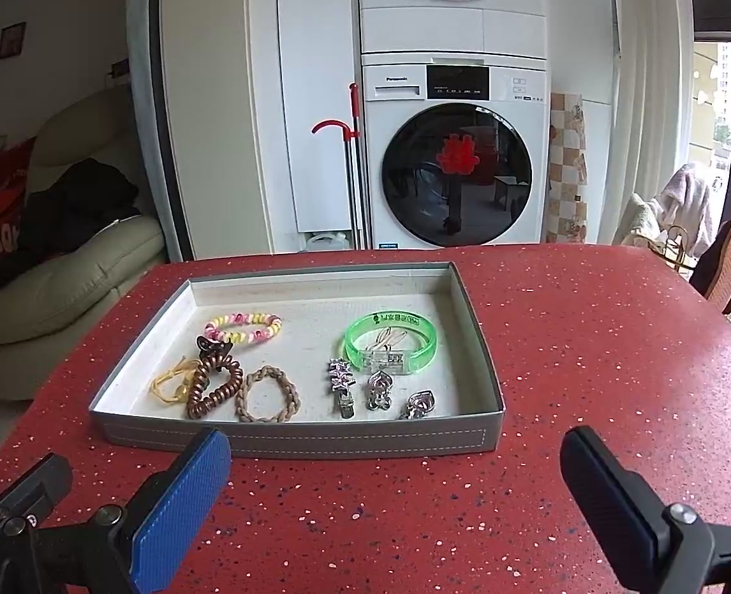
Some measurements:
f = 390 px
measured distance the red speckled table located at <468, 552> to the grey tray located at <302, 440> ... 116 millimetres.
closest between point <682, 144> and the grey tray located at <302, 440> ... The grey tray located at <302, 440>.
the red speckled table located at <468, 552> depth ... 167 millimetres.
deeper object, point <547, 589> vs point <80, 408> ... Point <80, 408>.
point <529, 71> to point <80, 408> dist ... 1338 millimetres.
